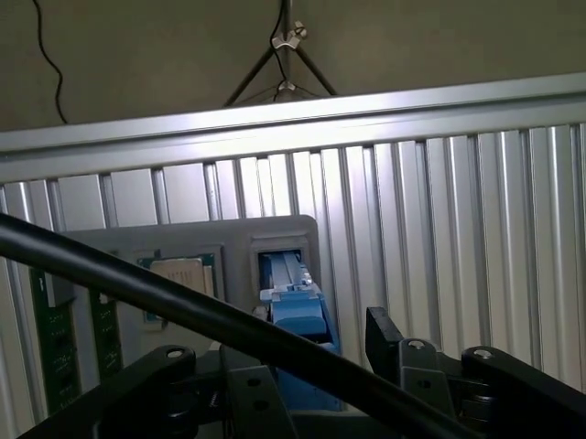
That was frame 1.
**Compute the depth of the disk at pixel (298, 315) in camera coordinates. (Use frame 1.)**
11.0 cm

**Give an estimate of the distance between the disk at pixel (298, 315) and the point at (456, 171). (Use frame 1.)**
21.8 cm

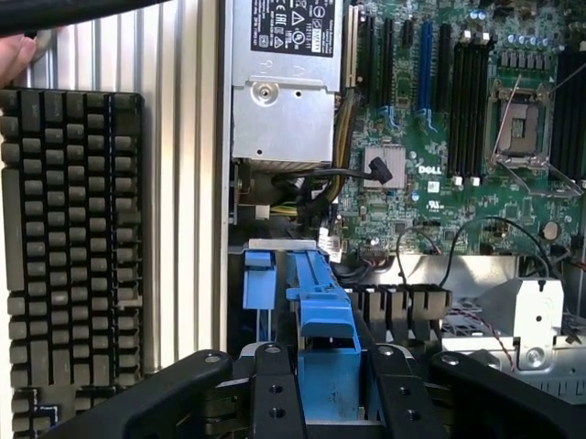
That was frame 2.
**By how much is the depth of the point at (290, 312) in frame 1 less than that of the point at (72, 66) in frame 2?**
24.3 cm

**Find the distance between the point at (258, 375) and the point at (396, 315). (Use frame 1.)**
21.7 cm

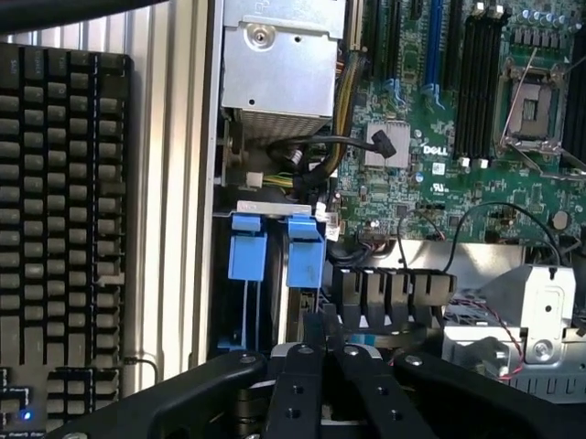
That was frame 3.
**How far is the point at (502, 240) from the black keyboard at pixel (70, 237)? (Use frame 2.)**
45.7 cm

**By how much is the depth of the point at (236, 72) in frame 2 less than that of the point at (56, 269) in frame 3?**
10.4 cm

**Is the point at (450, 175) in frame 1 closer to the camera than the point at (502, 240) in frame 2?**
yes

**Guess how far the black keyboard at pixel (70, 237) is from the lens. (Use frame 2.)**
33.8 cm

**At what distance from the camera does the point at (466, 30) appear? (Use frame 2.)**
38.0 cm

